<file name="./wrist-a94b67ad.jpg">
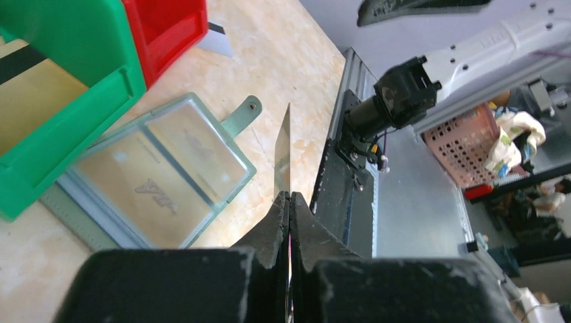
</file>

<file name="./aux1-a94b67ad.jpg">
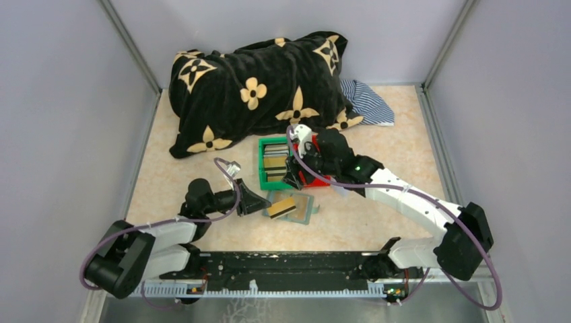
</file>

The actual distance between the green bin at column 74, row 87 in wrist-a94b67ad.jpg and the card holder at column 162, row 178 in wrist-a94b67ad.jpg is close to 9.0 centimeters.
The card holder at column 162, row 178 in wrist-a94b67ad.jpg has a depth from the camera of 22.5 centimeters.
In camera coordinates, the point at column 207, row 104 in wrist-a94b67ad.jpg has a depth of 30.4 centimeters.
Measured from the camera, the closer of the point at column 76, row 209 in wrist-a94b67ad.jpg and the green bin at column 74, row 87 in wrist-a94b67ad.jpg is the point at column 76, row 209 in wrist-a94b67ad.jpg.
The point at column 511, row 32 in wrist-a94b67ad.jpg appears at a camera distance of 38.4 centimeters.
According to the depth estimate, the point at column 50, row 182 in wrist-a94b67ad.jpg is 15.6 centimeters from the camera.
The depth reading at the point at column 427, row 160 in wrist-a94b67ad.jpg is 81.5 centimeters.
